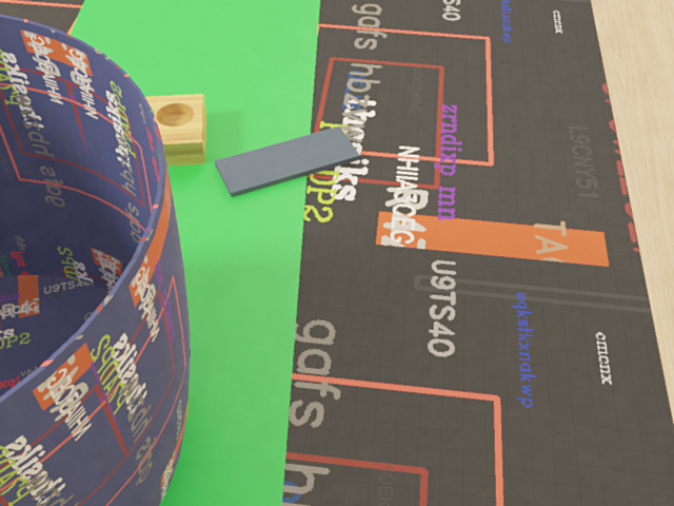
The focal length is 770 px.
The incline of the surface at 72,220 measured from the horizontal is 82°.
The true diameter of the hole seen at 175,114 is 0.026 m.
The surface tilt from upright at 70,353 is 0°.
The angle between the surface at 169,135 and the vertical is 90°.
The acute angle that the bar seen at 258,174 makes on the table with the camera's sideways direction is 24°.
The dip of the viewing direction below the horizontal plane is 49°.
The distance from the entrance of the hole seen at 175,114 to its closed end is 0.010 m.
